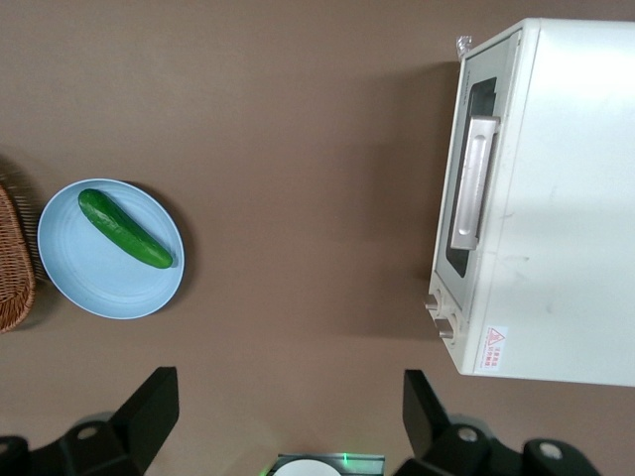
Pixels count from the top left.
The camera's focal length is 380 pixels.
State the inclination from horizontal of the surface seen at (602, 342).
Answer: 1 deg.
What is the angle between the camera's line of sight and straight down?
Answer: 17 deg.
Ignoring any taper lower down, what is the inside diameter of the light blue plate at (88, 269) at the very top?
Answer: 21 cm.
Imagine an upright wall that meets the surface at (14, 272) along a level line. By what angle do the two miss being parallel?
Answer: 84 deg.
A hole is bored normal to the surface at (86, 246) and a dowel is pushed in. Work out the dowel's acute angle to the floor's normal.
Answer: 1 deg.
